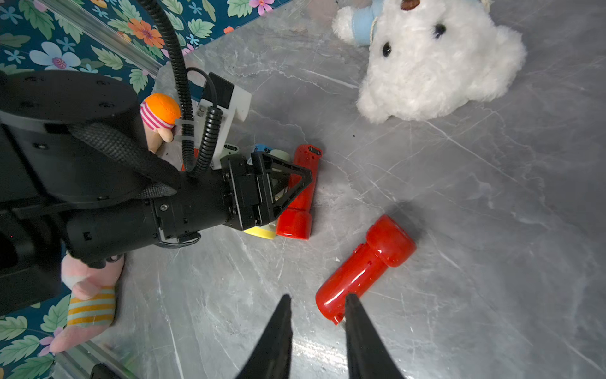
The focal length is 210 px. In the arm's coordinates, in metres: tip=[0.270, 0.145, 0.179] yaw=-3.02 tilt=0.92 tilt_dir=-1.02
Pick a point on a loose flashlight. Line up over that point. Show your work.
Loose flashlight: at (360, 272)
Going straight down, the gripper lands at: (386, 283)
Error right in the image ≈ -0.018 m
Error up in the image ≈ 0.010 m
Image right, in the arm's axes = (cos(yaw), sin(yaw)) = (cos(-3.02), sin(-3.02)) = (-0.993, -0.121)
Image up, in the arm's axes = (-sin(yaw), cos(yaw)) = (0.121, -0.993)
Move = error right × image right + error up × image up = -0.018 × (-0.993, -0.121) + 0.010 × (0.121, -0.993) = (0.019, -0.008) m
Goal = tip + move = (0.270, 0.145) + (0.019, -0.008) = (0.289, 0.137) m
Length of the move = √(0.019² + (-0.008)²) = 0.021 m
Lined up to begin with (within 0.02 m)? 0.021 ≥ 0.02, so no
